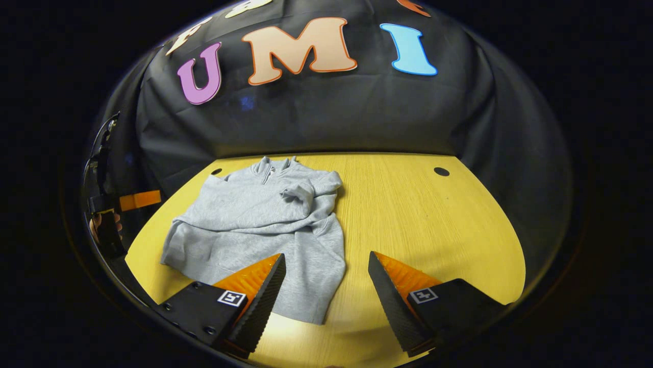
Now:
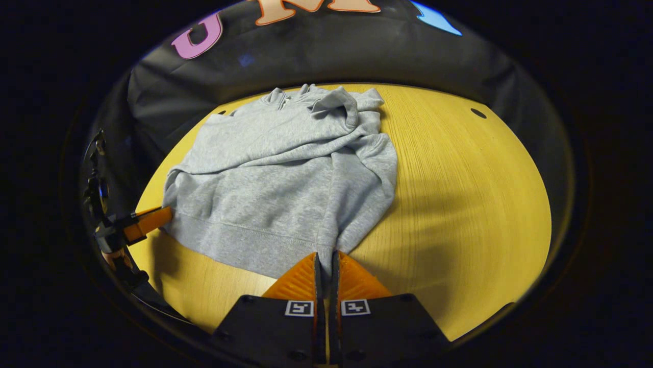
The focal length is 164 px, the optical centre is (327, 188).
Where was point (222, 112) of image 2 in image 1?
[219, 170]
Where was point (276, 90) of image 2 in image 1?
[264, 159]
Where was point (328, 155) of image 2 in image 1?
[291, 232]
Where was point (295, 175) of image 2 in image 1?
[268, 245]
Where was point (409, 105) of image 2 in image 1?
[369, 179]
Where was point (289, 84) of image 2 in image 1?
[276, 151]
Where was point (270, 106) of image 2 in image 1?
[257, 176]
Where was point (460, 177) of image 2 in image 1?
[394, 246]
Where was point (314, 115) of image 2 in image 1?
[284, 199]
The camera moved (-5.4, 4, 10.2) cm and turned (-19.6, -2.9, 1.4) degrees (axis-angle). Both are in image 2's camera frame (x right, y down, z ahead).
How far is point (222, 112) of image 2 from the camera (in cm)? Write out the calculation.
Match in image 1: (219, 170)
Lens distortion: too large to triangulate
Depth by eye ~ 47.4 cm
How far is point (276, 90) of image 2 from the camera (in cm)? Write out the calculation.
Match in image 1: (264, 159)
Lens distortion: too large to triangulate
Depth by eye ~ 38.8 cm
